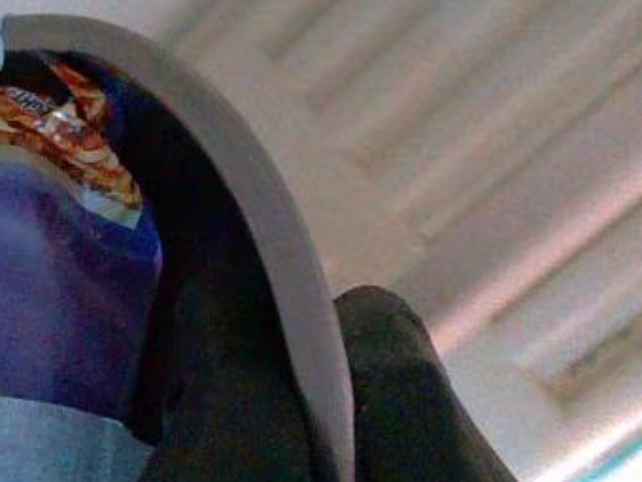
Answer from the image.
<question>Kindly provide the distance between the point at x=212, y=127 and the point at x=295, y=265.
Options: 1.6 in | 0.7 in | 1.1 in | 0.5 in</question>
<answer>1.1 in</answer>
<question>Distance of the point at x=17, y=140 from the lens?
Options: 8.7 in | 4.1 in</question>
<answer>4.1 in</answer>
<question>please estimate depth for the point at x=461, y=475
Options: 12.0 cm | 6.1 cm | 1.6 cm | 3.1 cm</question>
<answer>6.1 cm</answer>
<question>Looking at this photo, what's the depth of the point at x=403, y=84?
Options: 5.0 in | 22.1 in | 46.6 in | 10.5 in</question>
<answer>10.5 in</answer>
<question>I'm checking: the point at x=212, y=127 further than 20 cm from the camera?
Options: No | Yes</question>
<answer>No</answer>
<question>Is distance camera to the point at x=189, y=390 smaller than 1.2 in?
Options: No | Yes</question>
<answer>No</answer>
